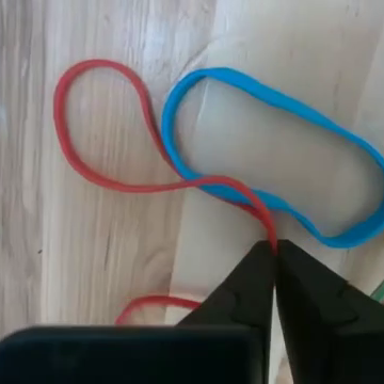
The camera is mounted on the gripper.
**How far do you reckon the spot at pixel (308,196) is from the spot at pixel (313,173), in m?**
about 0.007 m

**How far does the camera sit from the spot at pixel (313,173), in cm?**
about 9.8 cm

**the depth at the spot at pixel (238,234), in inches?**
about 4.3 in

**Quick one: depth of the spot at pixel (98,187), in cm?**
about 11.1 cm

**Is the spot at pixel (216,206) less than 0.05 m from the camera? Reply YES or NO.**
NO

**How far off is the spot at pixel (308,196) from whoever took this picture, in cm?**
about 10.1 cm

